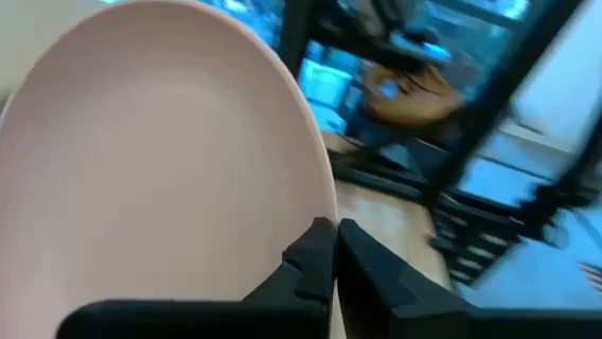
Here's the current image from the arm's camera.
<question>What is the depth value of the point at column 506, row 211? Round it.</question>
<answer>Approx. 77 cm</answer>
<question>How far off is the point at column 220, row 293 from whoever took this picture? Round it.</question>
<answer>Approx. 14 cm</answer>
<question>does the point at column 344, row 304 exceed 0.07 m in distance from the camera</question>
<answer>Yes</answer>
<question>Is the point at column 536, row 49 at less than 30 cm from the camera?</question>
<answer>No</answer>
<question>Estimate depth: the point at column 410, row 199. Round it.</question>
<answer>Approx. 75 cm</answer>
